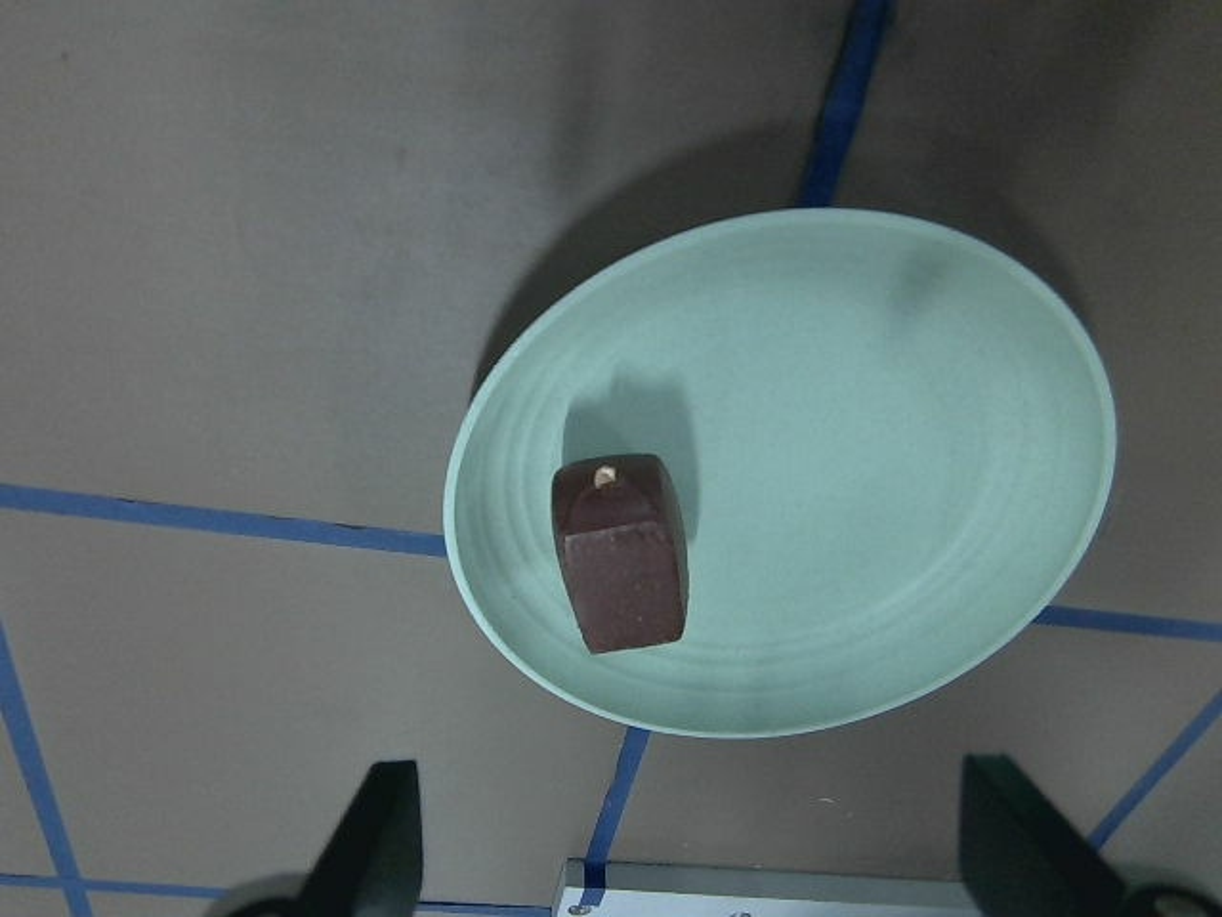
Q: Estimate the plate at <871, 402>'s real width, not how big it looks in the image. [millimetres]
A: about 191 mm
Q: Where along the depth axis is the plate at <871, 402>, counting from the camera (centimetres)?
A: about 26.6 cm
